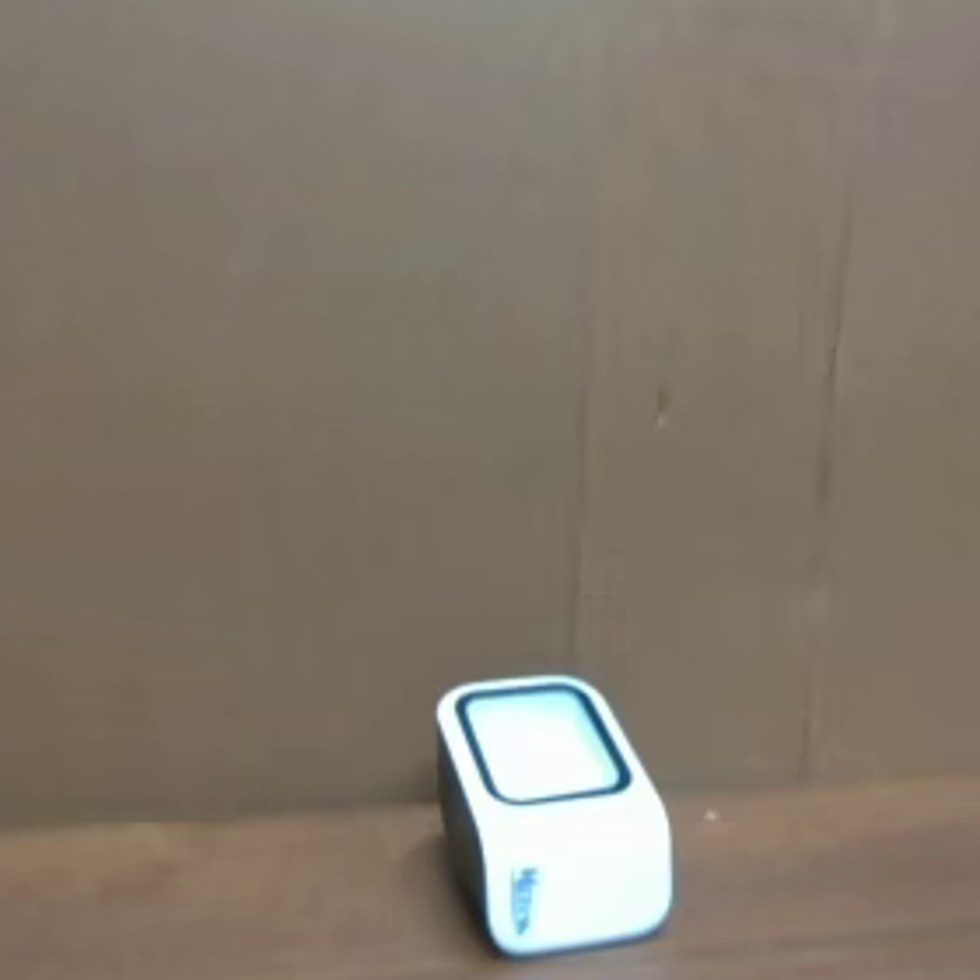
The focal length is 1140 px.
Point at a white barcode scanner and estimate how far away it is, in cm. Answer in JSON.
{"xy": [558, 834], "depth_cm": 50.9}
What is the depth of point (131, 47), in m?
0.557
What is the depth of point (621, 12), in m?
0.577
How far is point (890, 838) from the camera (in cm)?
62.5
